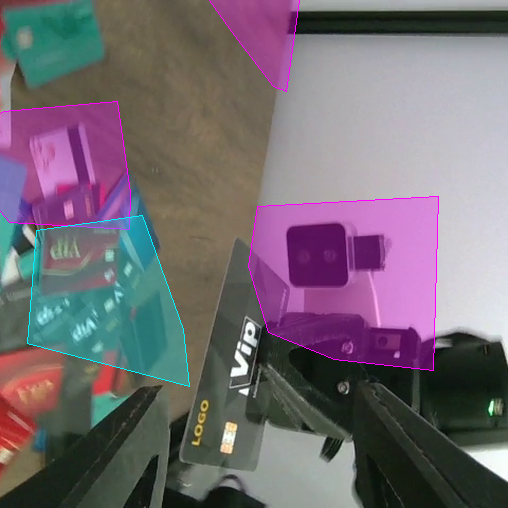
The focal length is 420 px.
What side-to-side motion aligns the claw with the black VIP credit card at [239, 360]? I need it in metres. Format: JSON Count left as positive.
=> {"left_m": 0.009}
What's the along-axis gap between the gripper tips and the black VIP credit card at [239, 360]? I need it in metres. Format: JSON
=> {"value_m": 0.063}
